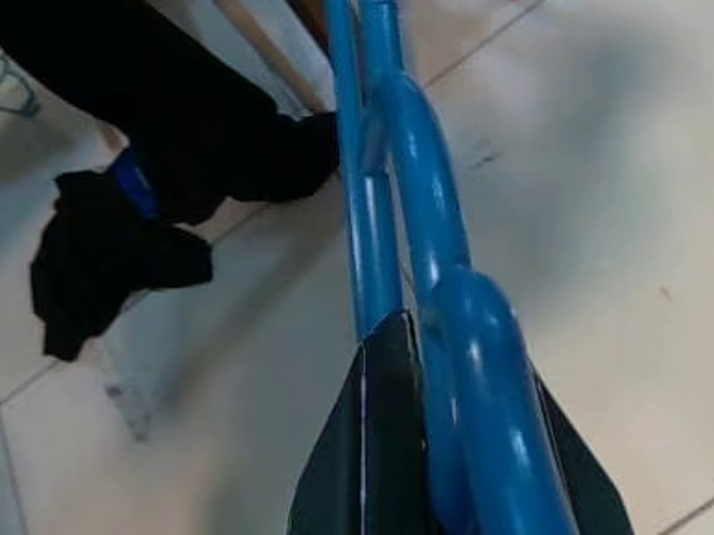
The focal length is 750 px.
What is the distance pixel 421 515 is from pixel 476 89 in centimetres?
90.6

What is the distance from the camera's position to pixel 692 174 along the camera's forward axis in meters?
0.80

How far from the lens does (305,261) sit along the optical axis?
0.94 meters

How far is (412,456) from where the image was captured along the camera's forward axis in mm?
73

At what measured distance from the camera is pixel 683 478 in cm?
71.1

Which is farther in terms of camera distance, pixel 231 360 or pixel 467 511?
pixel 231 360

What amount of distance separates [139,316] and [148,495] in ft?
0.78

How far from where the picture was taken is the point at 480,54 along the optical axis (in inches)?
36.92

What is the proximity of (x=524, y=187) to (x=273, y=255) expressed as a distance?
1.084 ft

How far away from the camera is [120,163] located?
1.06 meters

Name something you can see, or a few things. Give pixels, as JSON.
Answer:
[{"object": "blue bars", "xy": [388, 150]}]

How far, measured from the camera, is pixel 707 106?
2.684ft

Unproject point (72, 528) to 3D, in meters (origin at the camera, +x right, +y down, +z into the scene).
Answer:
(-0.353, 0.324, 0.945)

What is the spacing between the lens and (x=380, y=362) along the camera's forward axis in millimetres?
83

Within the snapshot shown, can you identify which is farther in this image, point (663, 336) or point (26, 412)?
point (26, 412)

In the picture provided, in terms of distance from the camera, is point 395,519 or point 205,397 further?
point 205,397

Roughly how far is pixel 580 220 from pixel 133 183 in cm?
60.2

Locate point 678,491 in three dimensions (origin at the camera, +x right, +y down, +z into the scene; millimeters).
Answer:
(309, 214, 710)
